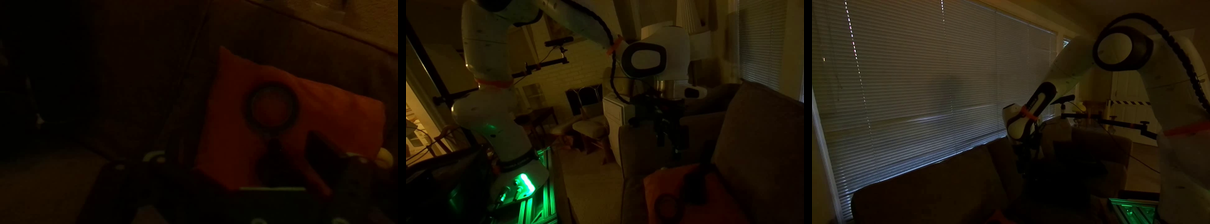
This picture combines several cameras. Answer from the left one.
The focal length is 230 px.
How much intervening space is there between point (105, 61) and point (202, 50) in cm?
26.8

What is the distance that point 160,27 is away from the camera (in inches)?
23.91

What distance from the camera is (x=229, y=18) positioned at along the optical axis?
618mm

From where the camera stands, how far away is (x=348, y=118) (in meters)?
0.48

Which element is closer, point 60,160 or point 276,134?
point 276,134

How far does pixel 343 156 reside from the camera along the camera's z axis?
0.402ft

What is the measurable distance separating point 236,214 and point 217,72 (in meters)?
0.49

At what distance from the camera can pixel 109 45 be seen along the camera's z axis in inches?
24.41

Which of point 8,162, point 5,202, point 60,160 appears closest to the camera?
point 5,202

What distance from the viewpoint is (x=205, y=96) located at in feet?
2.07

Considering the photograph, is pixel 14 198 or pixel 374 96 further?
pixel 374 96

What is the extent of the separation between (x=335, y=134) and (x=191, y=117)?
0.35m

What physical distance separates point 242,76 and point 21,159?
537 mm

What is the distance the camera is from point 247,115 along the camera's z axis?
499mm

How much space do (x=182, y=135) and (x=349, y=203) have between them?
57.5 cm

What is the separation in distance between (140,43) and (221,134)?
331 mm

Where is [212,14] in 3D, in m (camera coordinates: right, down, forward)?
(0.035, -0.268, 0.622)

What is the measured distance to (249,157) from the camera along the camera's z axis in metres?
0.50

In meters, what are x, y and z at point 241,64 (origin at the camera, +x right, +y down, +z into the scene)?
(0.097, -0.113, 0.533)

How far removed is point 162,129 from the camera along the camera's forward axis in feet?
2.14

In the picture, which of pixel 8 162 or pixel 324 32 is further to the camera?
pixel 324 32

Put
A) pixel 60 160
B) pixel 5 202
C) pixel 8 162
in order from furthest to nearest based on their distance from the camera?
1. pixel 60 160
2. pixel 8 162
3. pixel 5 202

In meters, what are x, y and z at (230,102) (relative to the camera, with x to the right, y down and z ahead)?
(0.067, -0.023, 0.514)
